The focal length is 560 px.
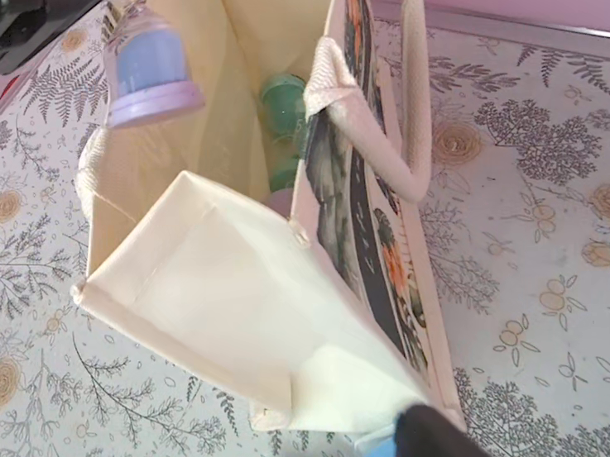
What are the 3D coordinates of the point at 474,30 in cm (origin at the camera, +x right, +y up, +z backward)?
(14.7, 17.3, -56.8)

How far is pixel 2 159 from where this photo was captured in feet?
1.970

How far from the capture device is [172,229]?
0.241 meters

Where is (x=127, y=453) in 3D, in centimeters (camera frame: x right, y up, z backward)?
(-13.9, -16.3, -44.2)

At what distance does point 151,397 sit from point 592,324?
0.301m

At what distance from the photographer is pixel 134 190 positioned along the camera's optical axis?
264mm

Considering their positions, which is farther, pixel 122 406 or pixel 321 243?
pixel 122 406

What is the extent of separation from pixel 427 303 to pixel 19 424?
13.40 inches

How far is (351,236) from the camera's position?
0.899 feet

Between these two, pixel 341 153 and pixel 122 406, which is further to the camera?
pixel 122 406

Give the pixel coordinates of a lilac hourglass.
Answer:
(150,68)

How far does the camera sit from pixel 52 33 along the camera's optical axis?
155mm

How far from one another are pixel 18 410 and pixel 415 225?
360 mm

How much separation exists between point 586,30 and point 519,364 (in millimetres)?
286

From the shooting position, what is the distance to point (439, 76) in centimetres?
55.0

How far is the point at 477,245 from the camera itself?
47.6cm

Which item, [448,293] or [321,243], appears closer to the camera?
[321,243]

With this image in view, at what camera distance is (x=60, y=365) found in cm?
47.8
